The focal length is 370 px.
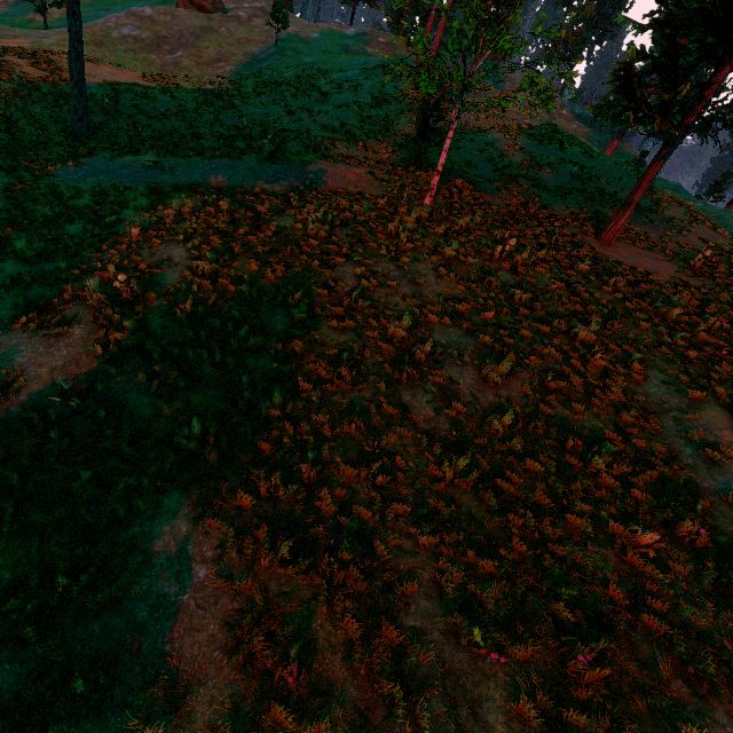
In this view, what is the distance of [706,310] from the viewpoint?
1116 cm

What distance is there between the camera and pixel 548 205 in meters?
18.0

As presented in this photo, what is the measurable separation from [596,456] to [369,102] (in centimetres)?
2713

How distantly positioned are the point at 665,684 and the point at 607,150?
46.1 m

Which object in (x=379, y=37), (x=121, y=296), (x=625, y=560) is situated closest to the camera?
(x=625, y=560)

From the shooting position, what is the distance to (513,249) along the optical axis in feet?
39.4

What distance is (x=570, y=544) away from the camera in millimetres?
5270

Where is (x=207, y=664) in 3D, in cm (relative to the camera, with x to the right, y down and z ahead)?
(-186, 349, 429)

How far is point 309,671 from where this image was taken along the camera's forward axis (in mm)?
4309

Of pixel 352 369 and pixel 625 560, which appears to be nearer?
pixel 625 560

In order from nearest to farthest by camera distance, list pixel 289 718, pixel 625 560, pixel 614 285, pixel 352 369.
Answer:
pixel 289 718, pixel 625 560, pixel 352 369, pixel 614 285

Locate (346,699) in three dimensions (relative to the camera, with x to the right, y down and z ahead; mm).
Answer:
(-229, 3798, 4184)

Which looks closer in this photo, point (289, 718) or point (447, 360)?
point (289, 718)

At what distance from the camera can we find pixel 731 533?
5719mm

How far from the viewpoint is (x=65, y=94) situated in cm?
2030

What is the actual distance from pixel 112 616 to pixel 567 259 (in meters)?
14.0

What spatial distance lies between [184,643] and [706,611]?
264 inches

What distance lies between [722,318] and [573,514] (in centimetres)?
990

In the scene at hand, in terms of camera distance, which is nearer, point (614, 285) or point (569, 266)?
point (614, 285)

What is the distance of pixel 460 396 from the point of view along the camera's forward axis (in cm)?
717

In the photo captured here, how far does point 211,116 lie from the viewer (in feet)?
75.6

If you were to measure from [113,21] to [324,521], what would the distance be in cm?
4694

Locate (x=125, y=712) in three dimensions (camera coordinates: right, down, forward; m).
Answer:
(-2.69, 3.87, 4.09)
